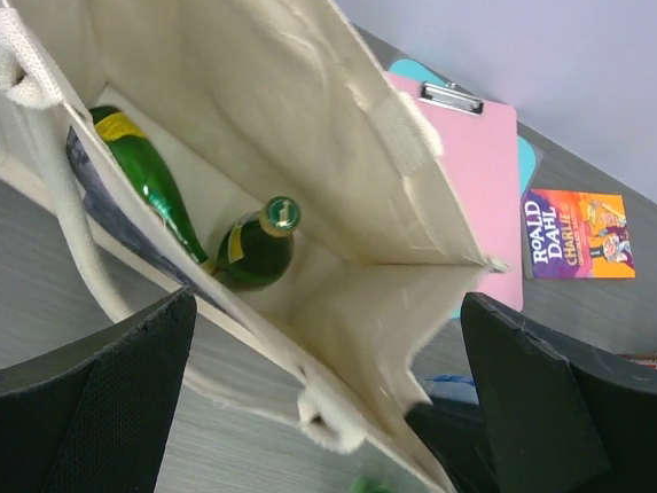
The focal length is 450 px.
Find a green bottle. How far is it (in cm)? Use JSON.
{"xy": [141, 164], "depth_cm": 41.4}
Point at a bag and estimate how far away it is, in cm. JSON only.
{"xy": [261, 99], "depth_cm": 34.9}
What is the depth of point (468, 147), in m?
0.622
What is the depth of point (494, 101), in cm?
65.9
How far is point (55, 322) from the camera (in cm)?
41.0
